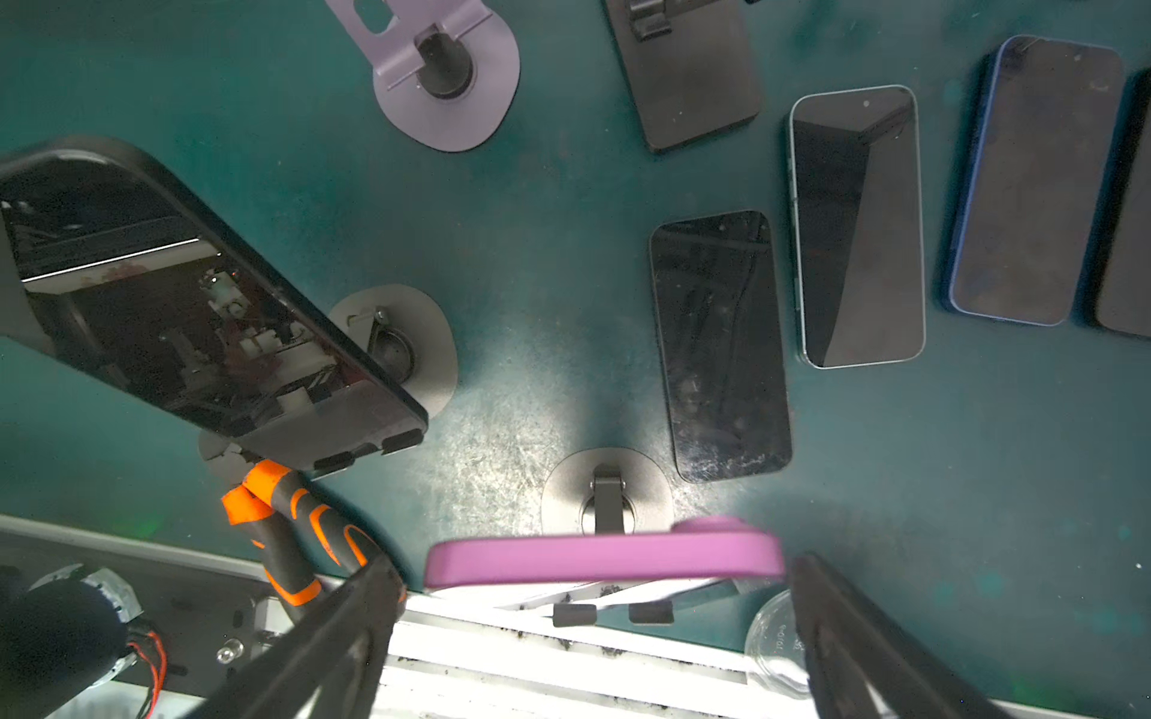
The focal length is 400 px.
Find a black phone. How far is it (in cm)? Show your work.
Location: (713, 263)
Opposite edges: (661, 352), (781, 340)
Span in pixels = √((781 − 661)² + (352 − 340)²) = 121 px
Actual span ≈ 7.1 cm
Distance = focal length × actual span ÷ span in pixels = 400 × 7.1 ÷ 121 = 23.5 cm
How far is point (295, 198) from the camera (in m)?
0.246
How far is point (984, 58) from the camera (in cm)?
23.1
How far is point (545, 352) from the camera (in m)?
0.248
